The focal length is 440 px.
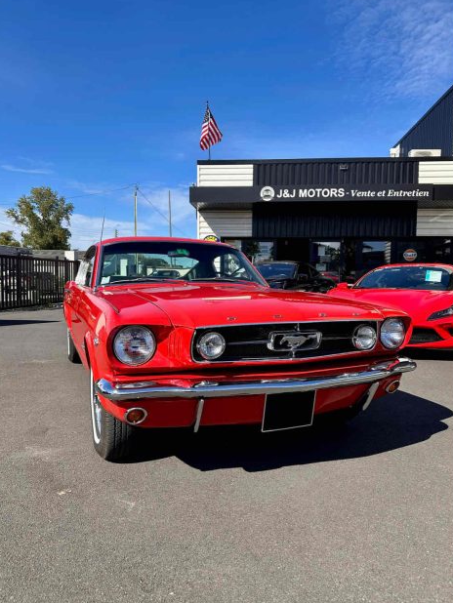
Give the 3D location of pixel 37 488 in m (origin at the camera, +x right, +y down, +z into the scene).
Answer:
(-1.05, 1.04, 2.47)

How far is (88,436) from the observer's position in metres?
3.23

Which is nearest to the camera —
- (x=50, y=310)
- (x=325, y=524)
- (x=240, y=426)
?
(x=325, y=524)

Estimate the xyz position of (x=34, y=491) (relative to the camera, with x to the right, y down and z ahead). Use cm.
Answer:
(-105, 104, 243)

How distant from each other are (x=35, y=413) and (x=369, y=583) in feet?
9.66

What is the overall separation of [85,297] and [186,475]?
1592mm

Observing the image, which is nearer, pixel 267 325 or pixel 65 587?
pixel 65 587

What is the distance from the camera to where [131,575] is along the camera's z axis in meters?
1.78

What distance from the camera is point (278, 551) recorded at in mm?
1940

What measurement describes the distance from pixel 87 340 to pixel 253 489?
1.38 meters

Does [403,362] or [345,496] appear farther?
[403,362]

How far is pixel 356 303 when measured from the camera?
3.04 m

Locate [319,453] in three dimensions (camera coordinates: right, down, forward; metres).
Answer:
(0.62, 1.01, 2.95)

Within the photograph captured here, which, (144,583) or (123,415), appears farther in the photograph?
(123,415)

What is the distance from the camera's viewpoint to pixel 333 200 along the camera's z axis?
12.4 metres

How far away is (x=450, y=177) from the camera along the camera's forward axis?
13.0 meters

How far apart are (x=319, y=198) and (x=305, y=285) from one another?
175 inches

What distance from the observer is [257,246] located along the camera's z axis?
14.2 meters

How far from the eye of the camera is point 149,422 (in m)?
2.36

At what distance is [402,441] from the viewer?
3.19 meters

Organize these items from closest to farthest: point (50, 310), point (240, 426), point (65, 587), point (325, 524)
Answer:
point (65, 587) → point (325, 524) → point (240, 426) → point (50, 310)

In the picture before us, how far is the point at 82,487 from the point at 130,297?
1.14 m

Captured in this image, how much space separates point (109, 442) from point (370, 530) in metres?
1.49
